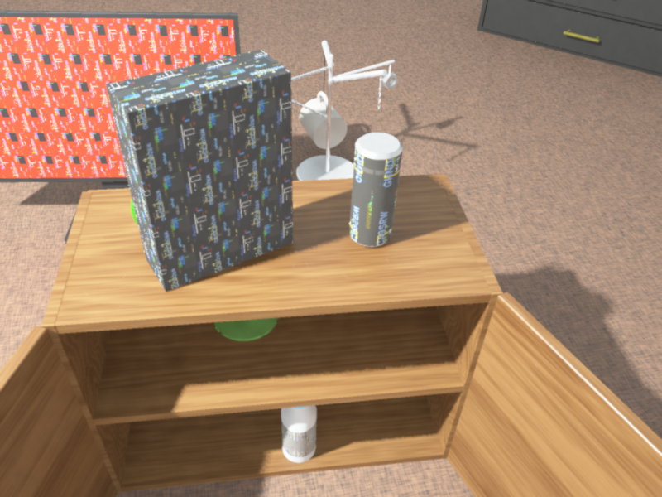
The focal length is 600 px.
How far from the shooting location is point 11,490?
0.605m

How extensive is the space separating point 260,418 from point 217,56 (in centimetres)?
63.7

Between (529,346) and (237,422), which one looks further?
(237,422)

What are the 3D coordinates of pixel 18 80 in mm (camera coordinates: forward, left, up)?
(1086, 568, 305)

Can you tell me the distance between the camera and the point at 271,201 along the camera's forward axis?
2.208ft

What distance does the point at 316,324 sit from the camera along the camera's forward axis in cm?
86.9

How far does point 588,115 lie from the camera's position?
5.768 ft

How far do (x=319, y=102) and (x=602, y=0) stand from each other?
1107mm

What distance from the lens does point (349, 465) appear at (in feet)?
2.944

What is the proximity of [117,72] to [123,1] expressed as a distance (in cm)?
145.1

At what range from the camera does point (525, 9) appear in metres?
2.074

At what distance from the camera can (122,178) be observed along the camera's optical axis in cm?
124.0

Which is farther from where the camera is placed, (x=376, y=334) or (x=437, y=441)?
(x=437, y=441)

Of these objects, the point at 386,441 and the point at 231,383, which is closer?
the point at 231,383

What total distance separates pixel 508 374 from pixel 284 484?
1.262ft

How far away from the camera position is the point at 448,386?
795mm

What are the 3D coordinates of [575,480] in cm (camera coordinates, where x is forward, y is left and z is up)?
(65.6, -26.9, -25.5)
